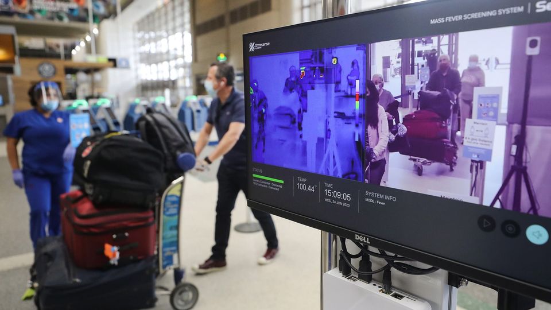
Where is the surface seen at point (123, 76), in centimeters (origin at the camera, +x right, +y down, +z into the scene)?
(-933, -483, 2478)

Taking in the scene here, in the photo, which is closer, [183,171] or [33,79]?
[183,171]

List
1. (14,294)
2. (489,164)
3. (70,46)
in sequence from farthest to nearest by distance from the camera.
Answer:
(70,46) → (14,294) → (489,164)

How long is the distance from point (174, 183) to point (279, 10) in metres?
14.1

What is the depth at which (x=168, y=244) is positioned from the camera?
2896 millimetres

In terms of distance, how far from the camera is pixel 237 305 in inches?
116

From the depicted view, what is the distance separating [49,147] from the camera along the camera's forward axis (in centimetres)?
347

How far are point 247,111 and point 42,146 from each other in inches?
114

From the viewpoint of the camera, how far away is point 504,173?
743 mm

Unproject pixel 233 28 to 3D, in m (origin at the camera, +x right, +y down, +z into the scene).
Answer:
(-1.95, -5.93, 18.95)

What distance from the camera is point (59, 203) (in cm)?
361

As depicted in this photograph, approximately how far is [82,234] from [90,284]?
31cm

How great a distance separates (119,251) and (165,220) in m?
0.38

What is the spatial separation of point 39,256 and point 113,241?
57 cm

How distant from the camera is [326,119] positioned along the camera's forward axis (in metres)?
1.03

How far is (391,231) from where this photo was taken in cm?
94

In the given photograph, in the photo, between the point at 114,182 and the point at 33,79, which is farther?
the point at 33,79

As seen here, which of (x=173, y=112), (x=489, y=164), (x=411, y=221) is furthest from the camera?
(x=173, y=112)

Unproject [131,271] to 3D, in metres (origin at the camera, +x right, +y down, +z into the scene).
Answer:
(-0.93, 0.75, 2.60)

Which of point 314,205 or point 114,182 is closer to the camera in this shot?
point 314,205

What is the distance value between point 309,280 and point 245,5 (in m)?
16.2

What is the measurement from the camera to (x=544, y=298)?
0.72 metres

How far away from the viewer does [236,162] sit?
3.32 metres
